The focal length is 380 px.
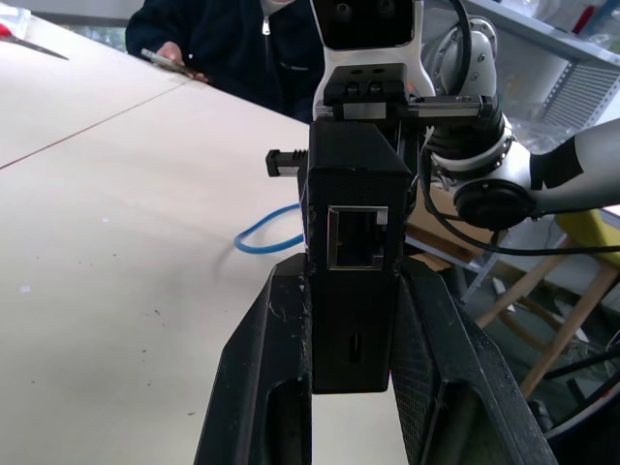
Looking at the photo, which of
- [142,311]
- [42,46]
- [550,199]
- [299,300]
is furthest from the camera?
[42,46]

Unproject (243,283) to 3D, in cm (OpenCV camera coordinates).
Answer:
(-5.3, 3.9, 30.6)

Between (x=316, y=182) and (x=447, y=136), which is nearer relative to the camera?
(x=316, y=182)

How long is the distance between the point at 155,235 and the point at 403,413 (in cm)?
28.0

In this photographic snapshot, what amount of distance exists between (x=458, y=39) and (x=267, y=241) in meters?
0.227

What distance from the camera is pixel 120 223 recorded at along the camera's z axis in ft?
1.022

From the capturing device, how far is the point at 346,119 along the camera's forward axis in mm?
171

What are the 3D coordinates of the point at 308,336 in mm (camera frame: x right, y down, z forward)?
(0, 18, 68)

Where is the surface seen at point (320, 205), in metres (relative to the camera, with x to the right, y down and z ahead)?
(0.002, -0.006, 0.080)

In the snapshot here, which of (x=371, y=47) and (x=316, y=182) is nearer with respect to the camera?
(x=316, y=182)

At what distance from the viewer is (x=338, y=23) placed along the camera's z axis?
0.168 metres

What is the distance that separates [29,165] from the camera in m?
0.328

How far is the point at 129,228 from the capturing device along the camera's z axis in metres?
0.310

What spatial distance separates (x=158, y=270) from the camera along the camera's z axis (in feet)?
0.930

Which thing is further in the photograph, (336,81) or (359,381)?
(336,81)

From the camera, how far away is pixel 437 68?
27.3 centimetres

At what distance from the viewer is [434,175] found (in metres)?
0.347

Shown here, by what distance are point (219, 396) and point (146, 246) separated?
0.266m

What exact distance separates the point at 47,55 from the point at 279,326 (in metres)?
0.680

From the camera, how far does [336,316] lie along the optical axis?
83 millimetres

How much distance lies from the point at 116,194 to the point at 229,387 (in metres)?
0.329

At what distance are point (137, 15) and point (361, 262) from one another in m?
1.003

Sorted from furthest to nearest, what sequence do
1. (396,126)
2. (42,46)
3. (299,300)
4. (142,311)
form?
(42,46), (142,311), (396,126), (299,300)
